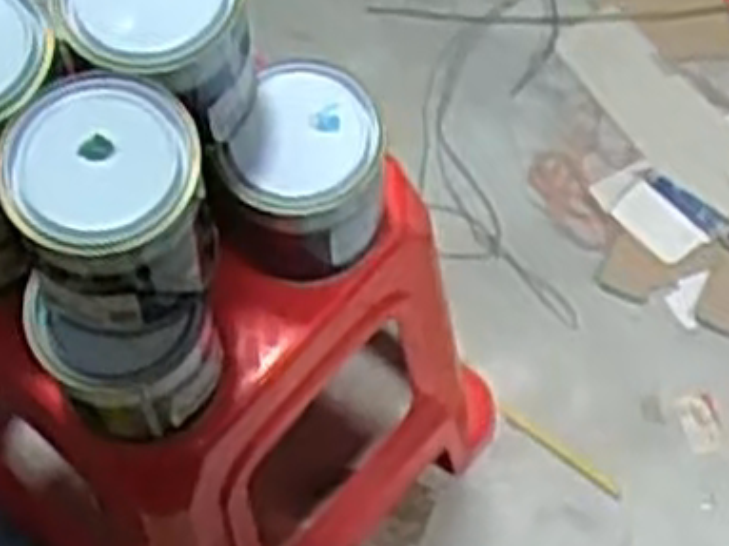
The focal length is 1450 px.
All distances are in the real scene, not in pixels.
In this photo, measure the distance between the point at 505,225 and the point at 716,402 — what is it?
25.7cm

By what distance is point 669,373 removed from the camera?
1.413 m

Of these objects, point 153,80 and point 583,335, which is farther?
point 583,335

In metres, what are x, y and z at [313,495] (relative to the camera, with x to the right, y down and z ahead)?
(-0.050, 0.212, 1.398)

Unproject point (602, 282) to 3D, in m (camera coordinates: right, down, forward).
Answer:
(0.227, 0.009, 1.425)

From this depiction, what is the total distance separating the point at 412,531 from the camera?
134.9 centimetres

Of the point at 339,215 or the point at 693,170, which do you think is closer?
the point at 339,215

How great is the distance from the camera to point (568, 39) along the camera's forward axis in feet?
4.881

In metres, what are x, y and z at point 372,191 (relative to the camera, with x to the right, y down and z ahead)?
(0.004, -0.049, 0.869)

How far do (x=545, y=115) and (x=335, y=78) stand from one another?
64.3 cm

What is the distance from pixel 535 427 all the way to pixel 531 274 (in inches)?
5.80

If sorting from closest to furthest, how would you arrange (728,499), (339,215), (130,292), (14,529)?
(130,292) < (339,215) < (14,529) < (728,499)

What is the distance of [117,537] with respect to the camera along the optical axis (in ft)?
3.867

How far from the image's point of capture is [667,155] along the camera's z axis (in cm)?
146.1

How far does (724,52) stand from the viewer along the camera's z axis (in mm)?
1487

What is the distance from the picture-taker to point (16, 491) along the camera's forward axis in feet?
3.755

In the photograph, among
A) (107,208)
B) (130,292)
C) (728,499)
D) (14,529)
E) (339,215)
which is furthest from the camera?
(728,499)

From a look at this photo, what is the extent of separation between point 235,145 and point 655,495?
0.702 m

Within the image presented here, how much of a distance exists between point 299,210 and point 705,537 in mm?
681

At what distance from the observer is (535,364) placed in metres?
1.395

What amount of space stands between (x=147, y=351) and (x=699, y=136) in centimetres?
81.6

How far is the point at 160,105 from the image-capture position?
747 mm

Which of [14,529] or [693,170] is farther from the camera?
[693,170]
